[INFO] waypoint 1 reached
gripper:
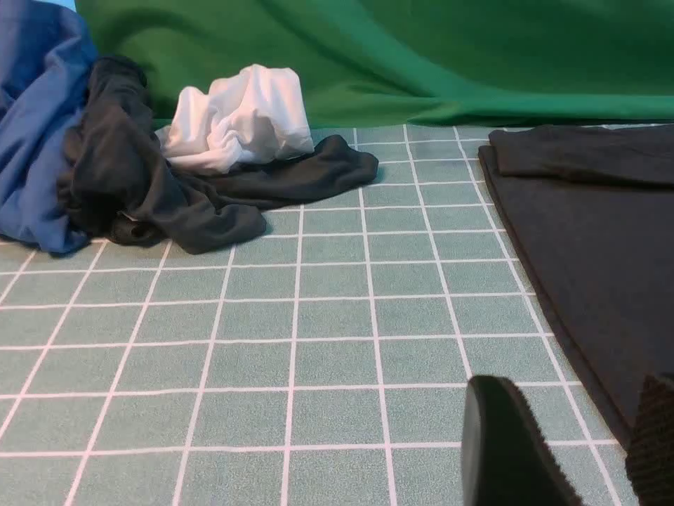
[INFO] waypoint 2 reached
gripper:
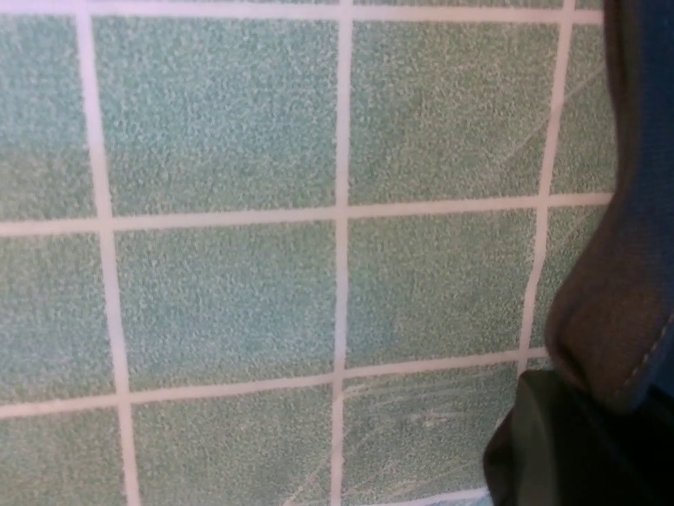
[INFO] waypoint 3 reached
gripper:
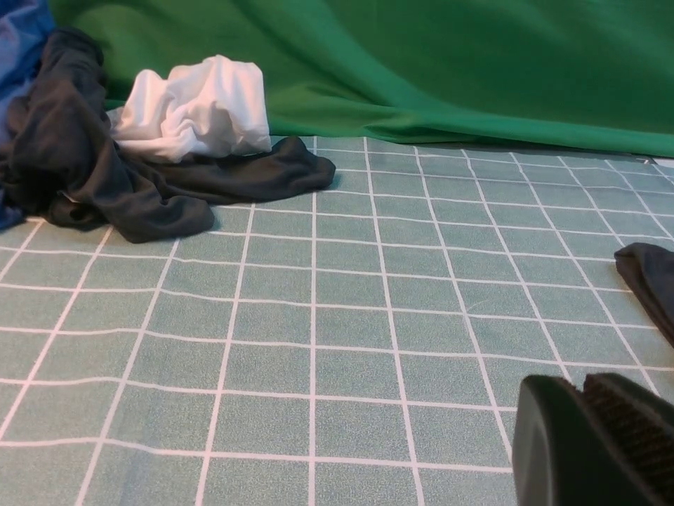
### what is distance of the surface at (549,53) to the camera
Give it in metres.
0.625

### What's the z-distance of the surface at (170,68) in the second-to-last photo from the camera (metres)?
0.120

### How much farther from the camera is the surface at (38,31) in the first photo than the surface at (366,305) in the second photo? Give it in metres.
0.391

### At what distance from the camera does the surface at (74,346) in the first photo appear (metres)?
0.386

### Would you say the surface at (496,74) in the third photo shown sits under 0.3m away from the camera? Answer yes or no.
no

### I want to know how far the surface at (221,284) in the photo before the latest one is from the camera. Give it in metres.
0.135

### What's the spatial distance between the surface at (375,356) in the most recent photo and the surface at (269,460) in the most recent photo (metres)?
0.095

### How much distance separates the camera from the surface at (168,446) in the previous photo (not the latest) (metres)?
0.144

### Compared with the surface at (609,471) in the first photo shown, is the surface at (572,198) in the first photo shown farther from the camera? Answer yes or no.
yes

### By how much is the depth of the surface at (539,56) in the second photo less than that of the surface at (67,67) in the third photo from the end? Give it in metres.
0.388

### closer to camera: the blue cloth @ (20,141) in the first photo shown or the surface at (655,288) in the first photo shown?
surface at (655,288) in the first photo shown

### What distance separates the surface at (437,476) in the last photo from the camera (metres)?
0.298

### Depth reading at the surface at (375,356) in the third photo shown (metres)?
0.366

